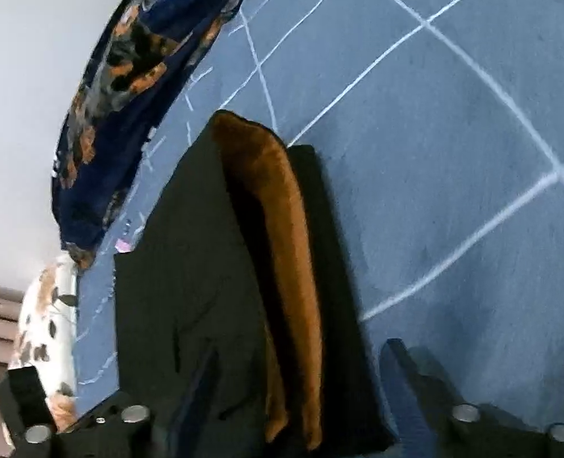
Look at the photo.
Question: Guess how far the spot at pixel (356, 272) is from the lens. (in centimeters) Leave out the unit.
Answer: 15.7

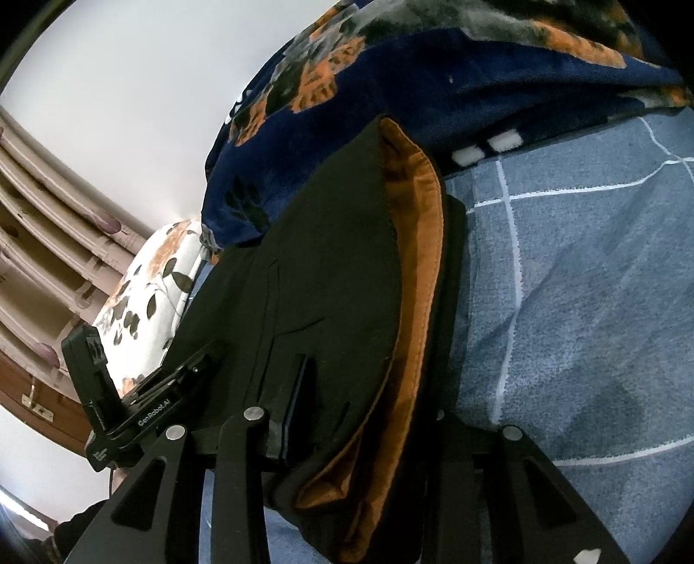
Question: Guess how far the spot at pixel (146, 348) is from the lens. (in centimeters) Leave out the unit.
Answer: 47.8

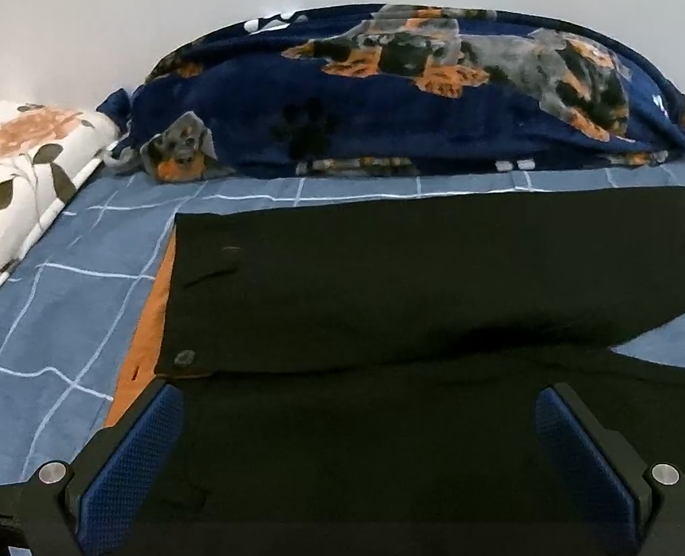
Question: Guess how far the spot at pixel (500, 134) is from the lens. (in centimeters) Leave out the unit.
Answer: 40.8

